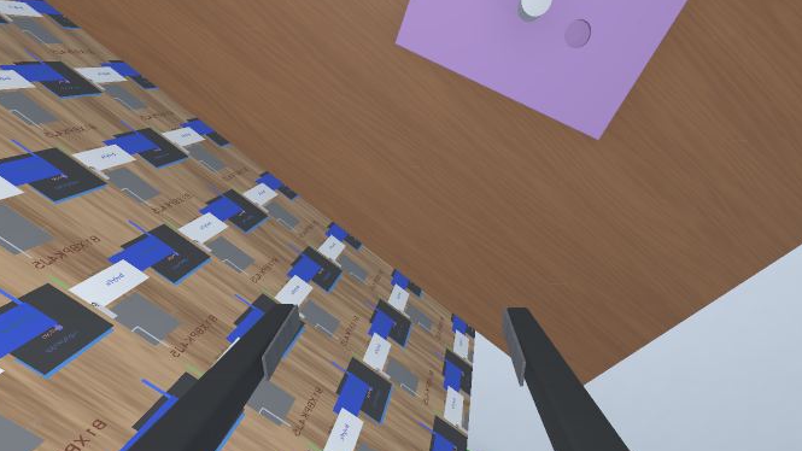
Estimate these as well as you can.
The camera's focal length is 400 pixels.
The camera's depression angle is 64°.
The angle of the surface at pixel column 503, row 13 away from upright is 90°.
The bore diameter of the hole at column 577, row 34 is 0.8 inches.
